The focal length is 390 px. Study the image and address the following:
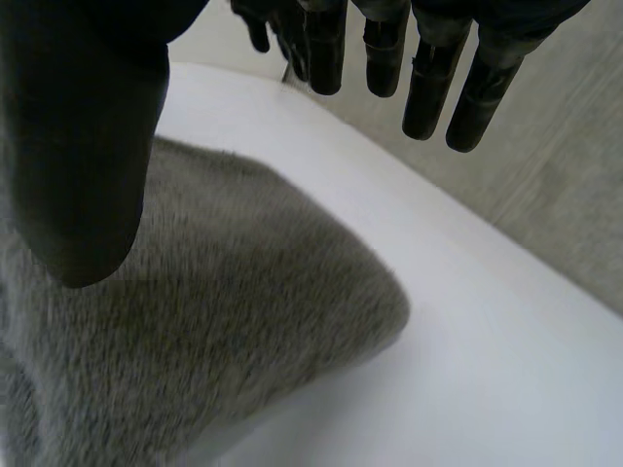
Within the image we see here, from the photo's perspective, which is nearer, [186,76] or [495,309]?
[495,309]

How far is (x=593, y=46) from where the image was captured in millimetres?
505

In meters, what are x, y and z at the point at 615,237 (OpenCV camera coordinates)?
(0.412, 0.010, 0.508)

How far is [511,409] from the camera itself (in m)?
0.31

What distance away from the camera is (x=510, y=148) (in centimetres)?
58.8

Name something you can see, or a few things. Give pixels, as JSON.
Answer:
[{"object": "towel", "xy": [213, 321]}]

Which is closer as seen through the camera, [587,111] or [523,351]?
[523,351]

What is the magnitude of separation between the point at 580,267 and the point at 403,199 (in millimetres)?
267

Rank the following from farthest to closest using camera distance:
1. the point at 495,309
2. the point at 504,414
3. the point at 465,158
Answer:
the point at 465,158 → the point at 495,309 → the point at 504,414

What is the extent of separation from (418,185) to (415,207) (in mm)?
102

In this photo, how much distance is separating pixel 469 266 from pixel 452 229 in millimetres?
87

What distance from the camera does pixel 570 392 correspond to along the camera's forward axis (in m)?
0.35

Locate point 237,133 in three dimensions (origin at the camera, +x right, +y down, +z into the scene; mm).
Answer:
(-96, -131, 521)

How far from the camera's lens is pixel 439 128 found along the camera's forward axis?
664 mm

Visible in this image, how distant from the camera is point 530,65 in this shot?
55.7 cm

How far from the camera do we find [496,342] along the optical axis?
36.7 cm

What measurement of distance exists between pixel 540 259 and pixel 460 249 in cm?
17.5

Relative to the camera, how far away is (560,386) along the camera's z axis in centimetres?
35.0
